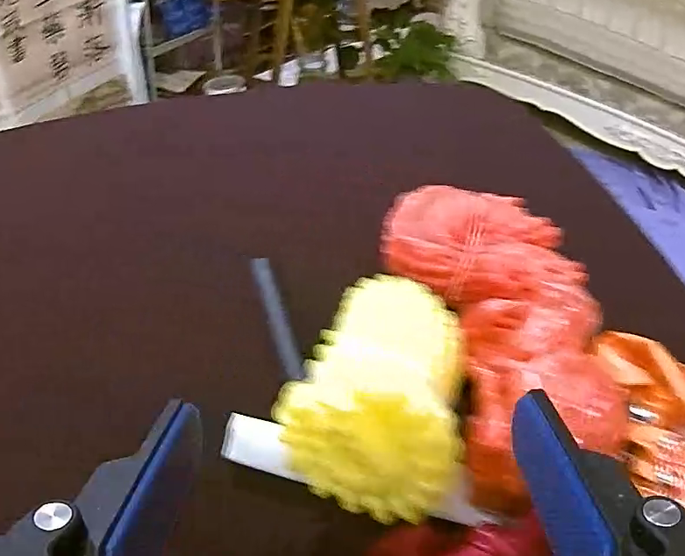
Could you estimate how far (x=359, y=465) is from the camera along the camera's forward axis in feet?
0.448

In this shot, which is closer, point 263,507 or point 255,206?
point 263,507

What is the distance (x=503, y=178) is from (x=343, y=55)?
138.6 centimetres

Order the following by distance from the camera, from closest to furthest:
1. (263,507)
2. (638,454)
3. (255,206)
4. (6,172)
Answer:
1. (638,454)
2. (263,507)
3. (255,206)
4. (6,172)

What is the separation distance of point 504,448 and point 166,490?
0.091 metres

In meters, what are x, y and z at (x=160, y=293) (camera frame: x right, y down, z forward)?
(-0.081, 0.007, 0.230)

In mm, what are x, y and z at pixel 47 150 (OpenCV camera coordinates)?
(-203, -87, 322)

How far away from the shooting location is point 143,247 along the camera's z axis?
0.252 metres

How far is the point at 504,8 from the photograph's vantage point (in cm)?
145.7

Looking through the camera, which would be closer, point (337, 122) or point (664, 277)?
point (664, 277)

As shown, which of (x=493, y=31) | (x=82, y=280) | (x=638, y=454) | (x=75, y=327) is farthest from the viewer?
(x=493, y=31)

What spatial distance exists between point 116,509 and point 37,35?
1169 mm

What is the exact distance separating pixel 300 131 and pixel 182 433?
269mm

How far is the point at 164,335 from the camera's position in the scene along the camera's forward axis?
212 millimetres

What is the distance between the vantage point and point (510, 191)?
29.7 cm

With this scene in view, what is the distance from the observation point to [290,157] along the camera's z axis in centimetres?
31.4

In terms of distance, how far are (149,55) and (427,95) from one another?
1250mm

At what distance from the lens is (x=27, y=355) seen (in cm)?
19.9

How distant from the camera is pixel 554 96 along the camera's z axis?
1.518 meters

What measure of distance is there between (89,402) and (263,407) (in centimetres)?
6.8

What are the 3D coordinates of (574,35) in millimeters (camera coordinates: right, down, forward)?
(678, -710, 1355)

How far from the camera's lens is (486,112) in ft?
1.227
